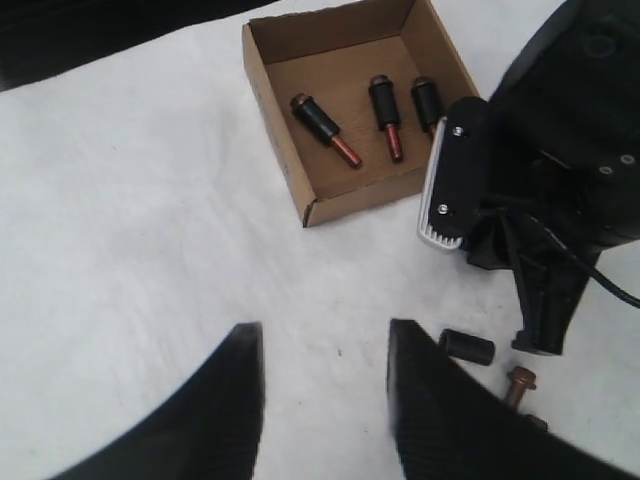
What depth would a depth sensor at the camera report for the spot at (352,230), in mm?
Answer: 370 mm
i need the depth for the cardboard box at (350,205)
I need it in mm.
Answer: 349 mm
Range to the spot at (40,260), in mm?
Answer: 333 mm
Give the 3D distance separating the spot at (365,254) and the spot at (67,166). I need it in mm.
Answer: 226 mm
Answer this for the image: the spot at (67,166) closer to the camera than the spot at (617,43)? (yes/no)
Answer: no
What is the distance between the camera and the spot at (365,254), in mm?
Answer: 364 mm
distance from the cardboard box at (350,205) to the spot at (40,260), in mm?
Answer: 212 mm
